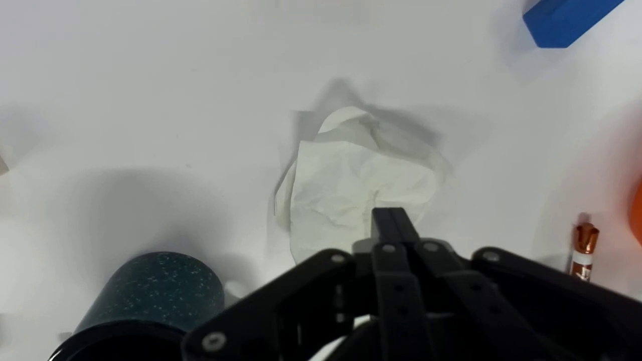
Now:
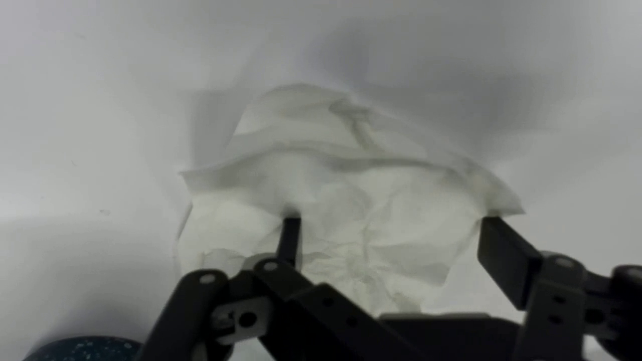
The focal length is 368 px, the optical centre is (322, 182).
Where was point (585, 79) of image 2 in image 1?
[444, 93]
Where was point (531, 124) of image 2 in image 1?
[421, 117]
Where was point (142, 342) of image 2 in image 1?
[196, 258]
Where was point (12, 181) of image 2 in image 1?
[141, 146]
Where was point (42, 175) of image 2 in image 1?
[157, 143]
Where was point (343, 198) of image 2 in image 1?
[321, 155]
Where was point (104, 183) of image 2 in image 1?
[190, 148]
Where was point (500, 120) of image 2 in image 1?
[404, 115]
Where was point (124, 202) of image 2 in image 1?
[199, 160]
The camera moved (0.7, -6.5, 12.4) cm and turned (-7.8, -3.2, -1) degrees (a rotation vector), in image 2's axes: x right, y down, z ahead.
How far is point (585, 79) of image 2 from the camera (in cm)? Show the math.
Same point in image 1: (444, 93)
Lens distortion: small
Without the rotation = (444, 93) rotated by (7.8, 3.2, 1) degrees = (475, 38)
Disparity in x = 475 - 585 = -110 px
Pixels from centre = 475 - 322 = 153 px
Depth = (focal length · move right - pixels from centre · move ahead) / disparity = (368 · 0.7 - 153 · 12.4) / (-110) = (257.6 - 1897.2) / (-110) = -1639.6 / (-110) = 14.9 cm
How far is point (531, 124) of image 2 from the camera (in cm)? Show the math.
Same point in image 1: (421, 117)
Lens distortion: small
Without the rotation = (421, 117) rotated by (7.8, 3.2, 1) degrees = (449, 64)
Disparity in x = 449 - 531 = -82 px
Pixels from centre = 449 - 322 = 127 px
Depth = (focal length · move right - pixels from centre · move ahead) / disparity = (368 · 0.7 - 127 · 12.4) / (-82) = (257.6 - 1574.8) / (-82) = -1317.2 / (-82) = 16.1 cm
